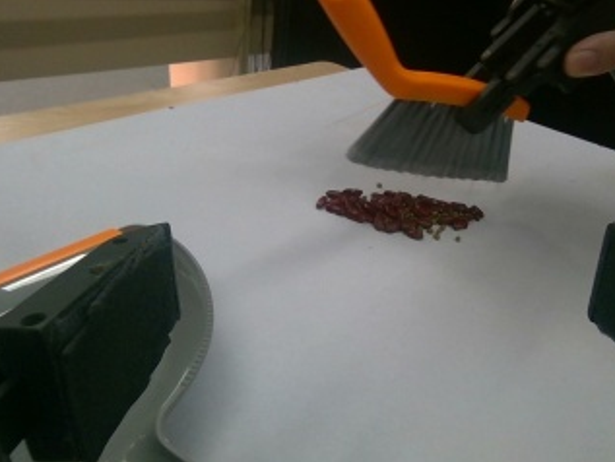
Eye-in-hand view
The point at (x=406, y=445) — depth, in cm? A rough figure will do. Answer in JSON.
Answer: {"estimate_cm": 19}
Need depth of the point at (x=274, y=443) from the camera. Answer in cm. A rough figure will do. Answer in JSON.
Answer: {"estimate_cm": 18}
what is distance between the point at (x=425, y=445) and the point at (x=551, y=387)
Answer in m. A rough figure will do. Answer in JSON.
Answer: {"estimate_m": 0.09}
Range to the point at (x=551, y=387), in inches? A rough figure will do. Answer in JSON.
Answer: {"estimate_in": 9}
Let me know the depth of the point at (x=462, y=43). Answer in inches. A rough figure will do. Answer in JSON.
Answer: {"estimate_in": 39}
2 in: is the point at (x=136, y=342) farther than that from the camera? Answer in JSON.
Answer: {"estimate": true}
